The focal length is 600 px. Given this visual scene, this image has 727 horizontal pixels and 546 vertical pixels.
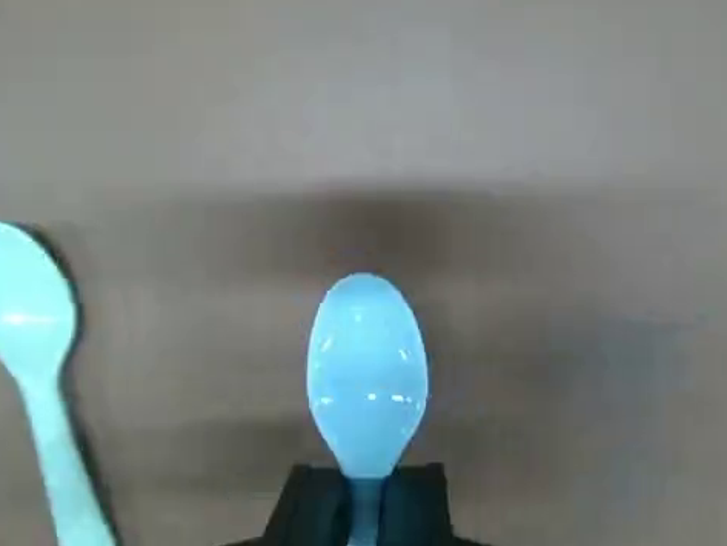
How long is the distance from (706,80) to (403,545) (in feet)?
0.551

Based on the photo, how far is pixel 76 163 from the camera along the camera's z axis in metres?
0.203

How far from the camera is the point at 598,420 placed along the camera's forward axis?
0.661ft

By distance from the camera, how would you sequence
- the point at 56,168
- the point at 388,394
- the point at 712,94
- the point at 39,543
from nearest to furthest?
the point at 388,394 < the point at 712,94 < the point at 56,168 < the point at 39,543

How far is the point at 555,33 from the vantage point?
185mm

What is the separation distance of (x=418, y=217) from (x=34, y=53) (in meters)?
0.132

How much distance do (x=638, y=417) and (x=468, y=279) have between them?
0.079m

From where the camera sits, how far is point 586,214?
192mm

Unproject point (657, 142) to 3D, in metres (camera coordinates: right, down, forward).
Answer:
(0.094, -0.042, 0.187)

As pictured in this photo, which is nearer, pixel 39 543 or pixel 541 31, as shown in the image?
pixel 541 31

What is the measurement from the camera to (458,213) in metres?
0.195

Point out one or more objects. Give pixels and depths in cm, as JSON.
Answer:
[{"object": "green spoon", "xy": [26, 311], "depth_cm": 20.9}, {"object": "blue spoon", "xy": [366, 376], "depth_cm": 14.5}]

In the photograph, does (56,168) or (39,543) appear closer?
(56,168)

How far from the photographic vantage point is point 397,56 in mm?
190

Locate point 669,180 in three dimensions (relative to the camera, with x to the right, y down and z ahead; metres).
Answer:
(0.099, -0.030, 0.188)

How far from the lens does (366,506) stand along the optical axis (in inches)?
5.38

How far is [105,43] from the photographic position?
0.197 meters

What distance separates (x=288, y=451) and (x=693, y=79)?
0.184 metres
